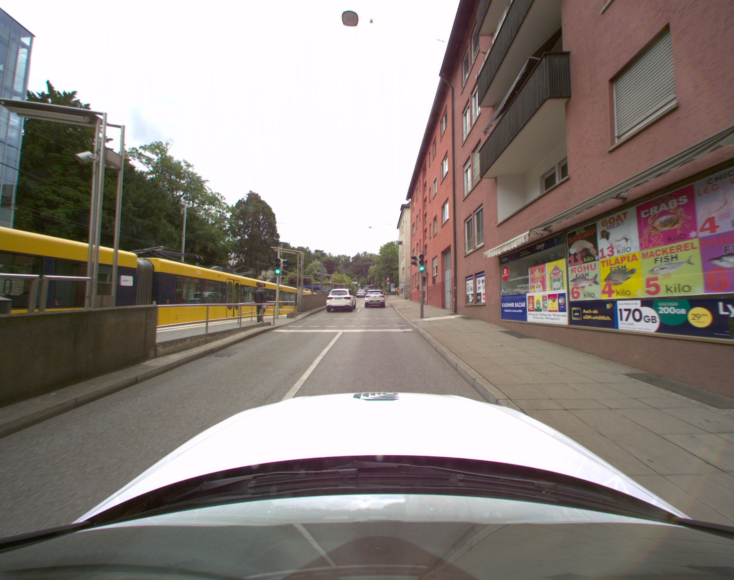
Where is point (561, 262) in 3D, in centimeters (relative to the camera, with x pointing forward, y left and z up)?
(644, -444, 59)

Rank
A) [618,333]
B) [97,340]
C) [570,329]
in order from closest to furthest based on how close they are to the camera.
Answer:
[97,340], [618,333], [570,329]

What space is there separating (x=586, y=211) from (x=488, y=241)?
15.5 ft

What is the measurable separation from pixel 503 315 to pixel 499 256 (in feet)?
6.65

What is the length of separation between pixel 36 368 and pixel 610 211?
365 inches

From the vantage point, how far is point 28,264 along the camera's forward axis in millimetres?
8010

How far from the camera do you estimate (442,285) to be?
17923mm

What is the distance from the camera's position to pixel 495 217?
998cm

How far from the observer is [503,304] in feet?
30.5

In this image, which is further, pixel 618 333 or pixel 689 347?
pixel 618 333

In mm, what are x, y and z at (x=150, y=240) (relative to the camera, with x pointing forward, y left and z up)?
(28564, 23030, 4875)

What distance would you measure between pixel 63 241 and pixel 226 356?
4988 mm

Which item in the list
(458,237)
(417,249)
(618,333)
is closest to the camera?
(618,333)

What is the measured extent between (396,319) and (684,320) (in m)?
10.4

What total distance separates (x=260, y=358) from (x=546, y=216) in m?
7.79

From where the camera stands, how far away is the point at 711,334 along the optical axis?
11.7 ft

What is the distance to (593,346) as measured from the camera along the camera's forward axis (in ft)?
18.0

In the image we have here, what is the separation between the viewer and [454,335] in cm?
795

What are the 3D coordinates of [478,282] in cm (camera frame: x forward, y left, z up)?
(1178, -456, 24)

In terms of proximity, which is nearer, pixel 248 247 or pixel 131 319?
pixel 131 319

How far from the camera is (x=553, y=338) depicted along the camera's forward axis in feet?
21.9

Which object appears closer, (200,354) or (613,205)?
(613,205)

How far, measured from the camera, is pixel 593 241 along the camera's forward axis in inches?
216
